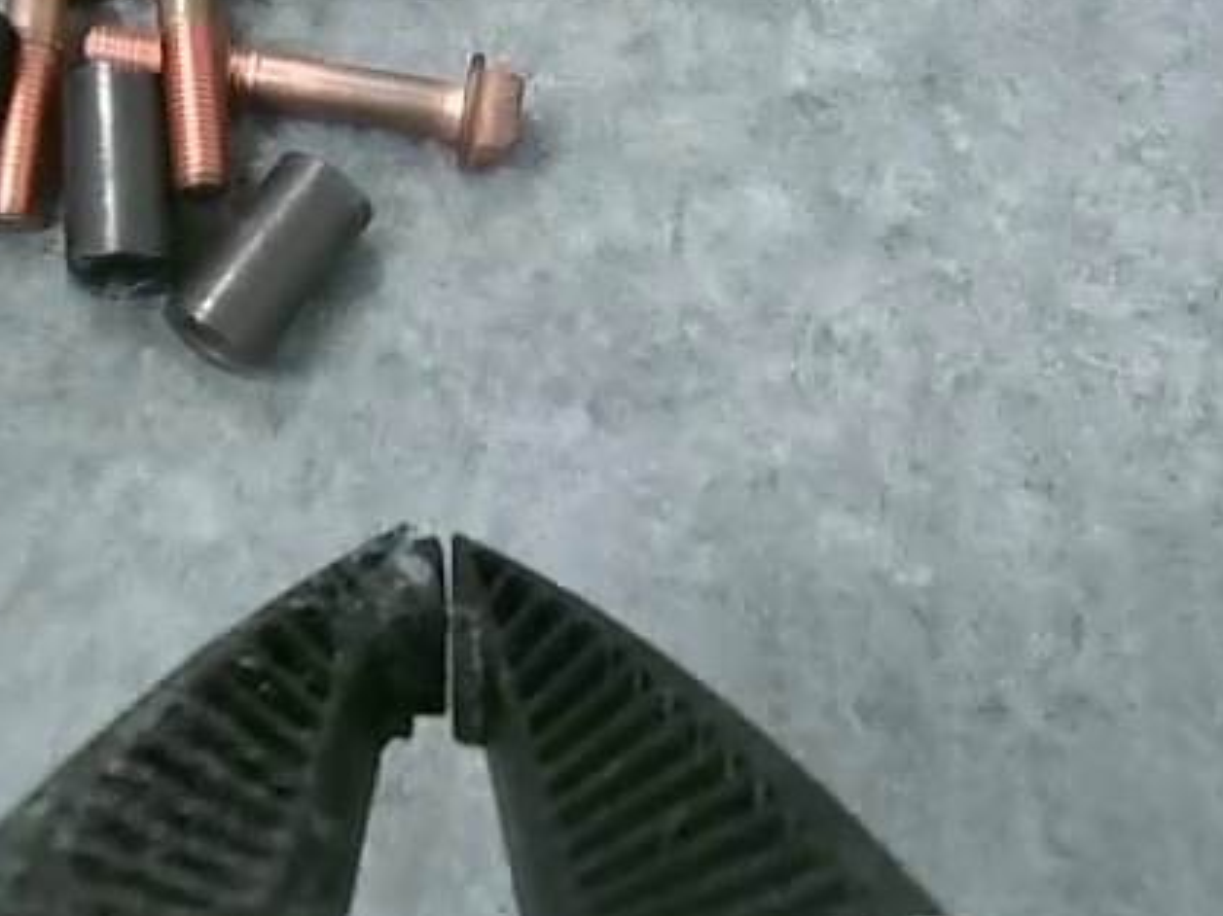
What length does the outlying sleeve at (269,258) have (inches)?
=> 1.4 inches
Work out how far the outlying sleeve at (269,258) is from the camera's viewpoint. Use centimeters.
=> 20.3 centimeters
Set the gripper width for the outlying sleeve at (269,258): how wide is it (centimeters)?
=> 1.7 centimeters
